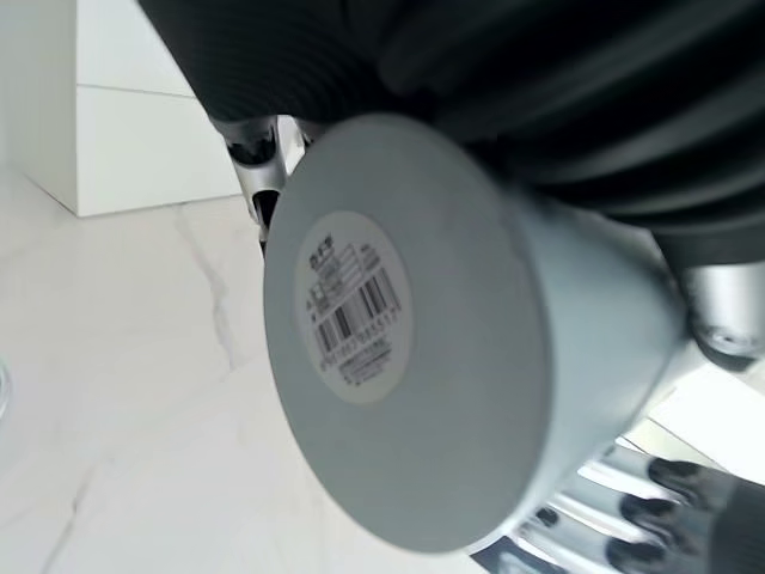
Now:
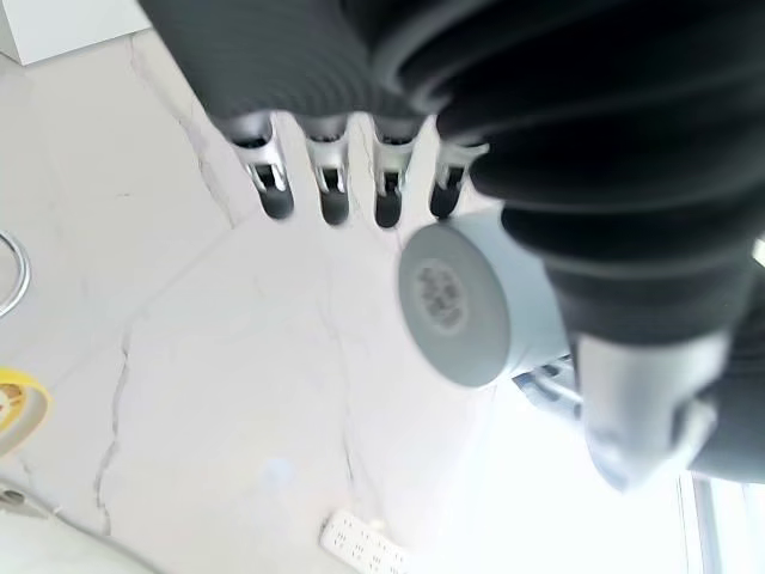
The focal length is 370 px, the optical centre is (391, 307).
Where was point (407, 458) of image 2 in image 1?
out of view
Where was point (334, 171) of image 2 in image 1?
moved
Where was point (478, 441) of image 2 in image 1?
out of view
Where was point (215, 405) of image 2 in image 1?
out of view
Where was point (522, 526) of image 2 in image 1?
out of view
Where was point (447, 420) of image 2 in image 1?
out of view
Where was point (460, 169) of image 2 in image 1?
moved
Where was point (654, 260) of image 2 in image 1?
moved
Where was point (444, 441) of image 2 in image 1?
out of view
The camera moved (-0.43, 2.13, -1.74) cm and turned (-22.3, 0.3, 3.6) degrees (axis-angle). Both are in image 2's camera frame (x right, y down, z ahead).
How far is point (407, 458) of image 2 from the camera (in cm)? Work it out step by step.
In image 1: out of view, so can't triangulate
Depth: about 85.6 cm
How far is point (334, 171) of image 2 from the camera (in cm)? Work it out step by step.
In image 1: it moved, so can't triangulate
Depth: about 19.3 cm
